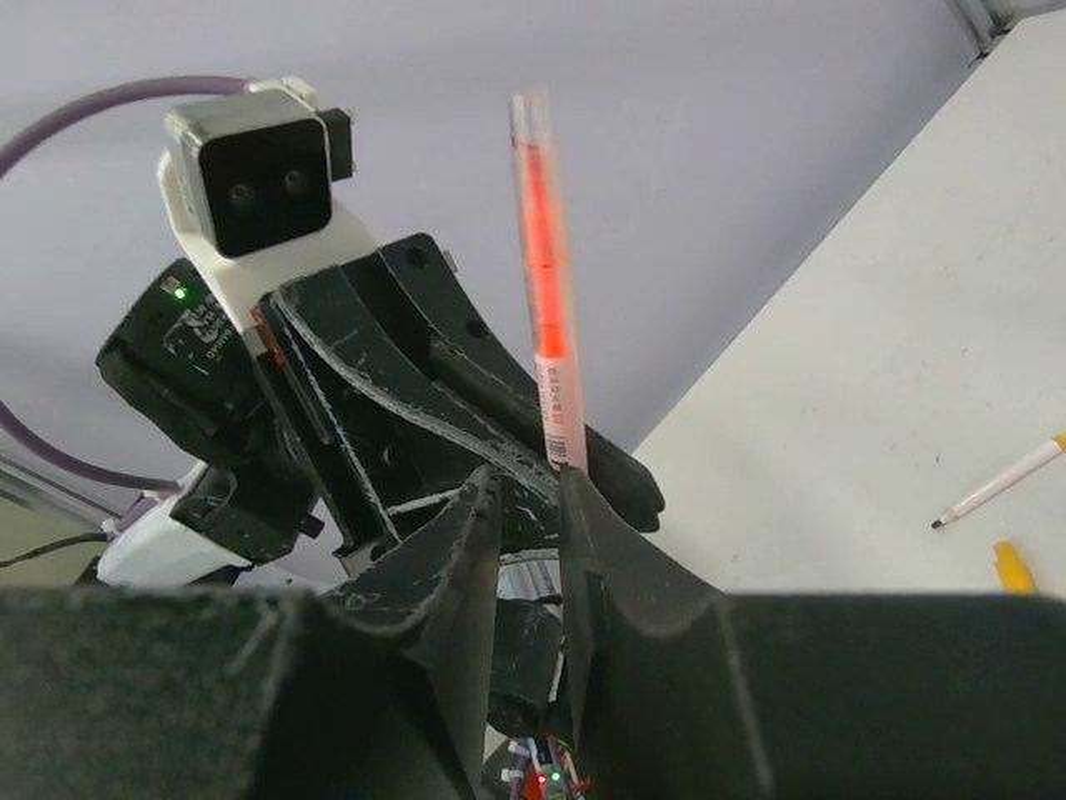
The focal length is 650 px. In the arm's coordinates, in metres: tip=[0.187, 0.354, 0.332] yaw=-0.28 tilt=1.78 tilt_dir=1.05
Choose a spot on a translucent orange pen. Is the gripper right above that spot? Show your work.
Translucent orange pen: at (550, 290)
Going straight down, the gripper lands: below the image
Gap right in the image ≈ 0.034 m
Gap up in the image ≈ 0.012 m
Image right, in the arm's axes = (cos(yaw), sin(yaw)) = (cos(-0.28), sin(-0.28)) = (0.961, -0.276)
Image up, in the arm's axes = (-sin(yaw), cos(yaw)) = (0.276, 0.961)
Move = gap right · image right + gap up · image up = 0.034 · (0.961, -0.276) + 0.012 · (0.276, 0.961) = (0.036, 0.002) m
Goal = tip + move = (0.187, 0.354) + (0.036, 0.002) = (0.223, 0.356) m
Distance to move = √(0.036² + 0.002²) = 0.036 m
Lined up (within 0.02 m)? 0.036 ≥ 0.02, so no
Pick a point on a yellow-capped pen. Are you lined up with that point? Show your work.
Yellow-capped pen: at (1016, 579)
Going straight down, the gripper lands: below the image
Gap right in the image ≈ 0.051 m
Gap up in the image ≈ 0.125 m
Image right, in the arm's axes = (cos(yaw), sin(yaw)) = (cos(-0.28), sin(-0.28)) = (0.961, -0.276)
Image up, in the arm's axes = (-sin(yaw), cos(yaw)) = (0.276, 0.961)
Move = gap right · image right + gap up · image up = 0.051 · (0.961, -0.276) + 0.125 · (0.276, 0.961) = (0.084, 0.106) m
Goal = tip + move = (0.187, 0.354) + (0.084, 0.106) = (0.271, 0.460) m
Distance to move = √(0.084² + 0.106²) = 0.135 m
Lined up (within 0.02 m)? 0.135 ≥ 0.02, so no
